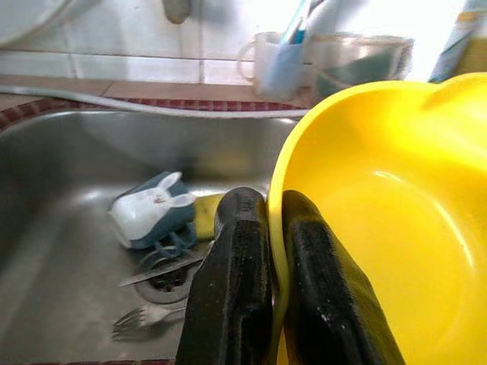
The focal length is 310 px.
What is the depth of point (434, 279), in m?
0.136
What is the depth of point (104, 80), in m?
0.463
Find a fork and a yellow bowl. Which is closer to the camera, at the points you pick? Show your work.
Fork: at (146, 315), depth ≈ 34.9 cm
Yellow bowl: at (388, 155), depth ≈ 14.0 cm
Comparison: 14.0 < 34.9
Closer to the camera: yellow bowl
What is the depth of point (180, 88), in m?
0.459
